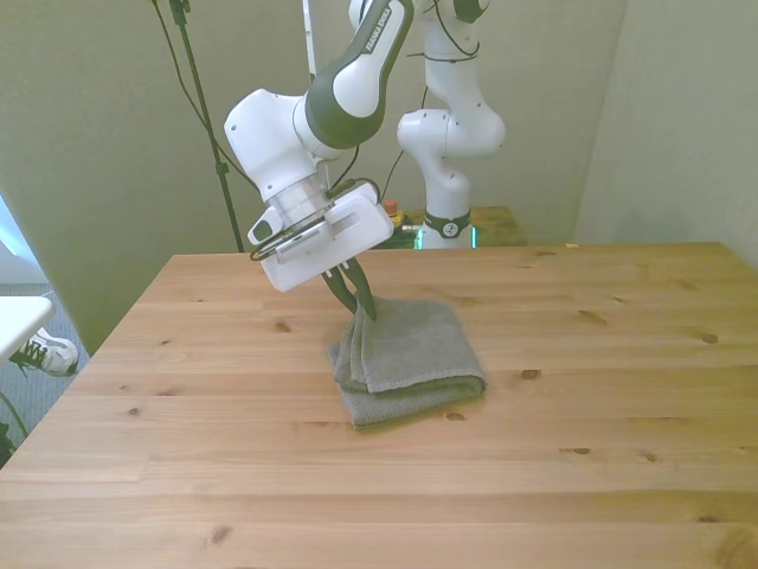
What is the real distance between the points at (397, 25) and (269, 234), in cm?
32.9
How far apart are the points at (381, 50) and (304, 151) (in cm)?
16.4
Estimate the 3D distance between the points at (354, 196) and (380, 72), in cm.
15.8
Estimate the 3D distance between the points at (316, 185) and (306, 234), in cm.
7.1
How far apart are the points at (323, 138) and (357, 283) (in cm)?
20.8
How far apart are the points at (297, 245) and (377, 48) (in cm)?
28.2
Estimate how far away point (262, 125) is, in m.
0.598
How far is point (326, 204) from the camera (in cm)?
63.8
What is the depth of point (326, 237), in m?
0.655
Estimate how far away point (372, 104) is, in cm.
57.5
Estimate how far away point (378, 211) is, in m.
0.631
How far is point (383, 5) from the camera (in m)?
0.616
